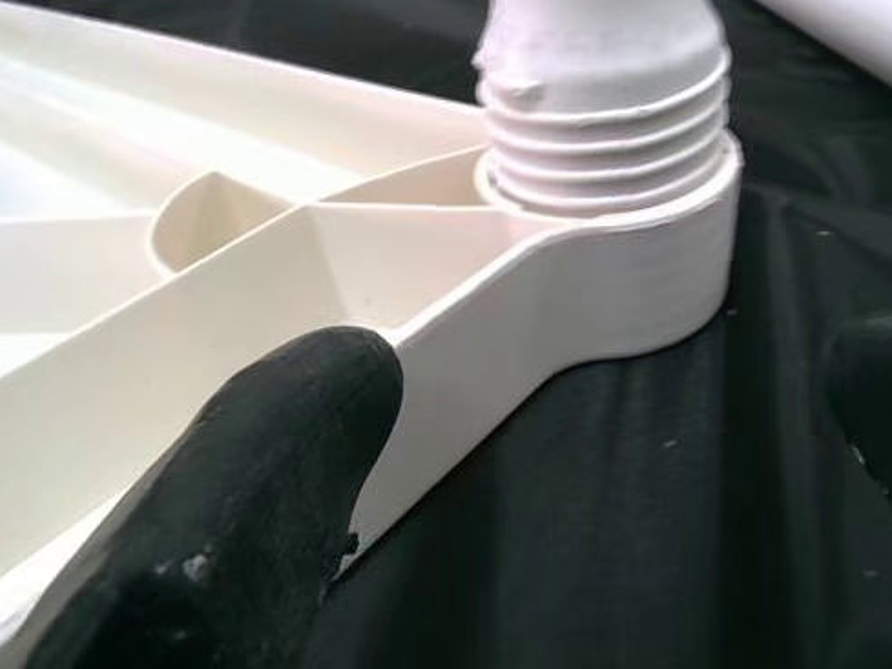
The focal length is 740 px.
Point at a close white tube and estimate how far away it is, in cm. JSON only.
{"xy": [602, 53], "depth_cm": 13.0}
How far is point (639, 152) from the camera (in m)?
0.138
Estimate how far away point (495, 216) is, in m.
0.152
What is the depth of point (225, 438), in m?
0.069
